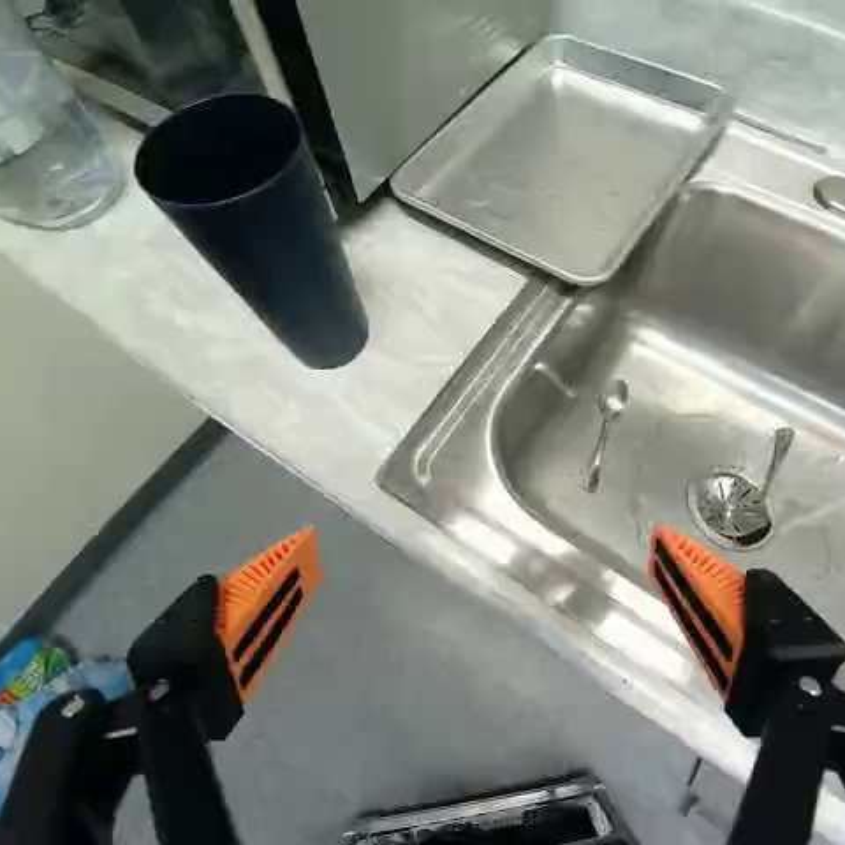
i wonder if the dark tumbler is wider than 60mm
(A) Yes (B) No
A
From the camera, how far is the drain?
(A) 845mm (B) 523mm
B
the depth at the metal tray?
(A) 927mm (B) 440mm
B
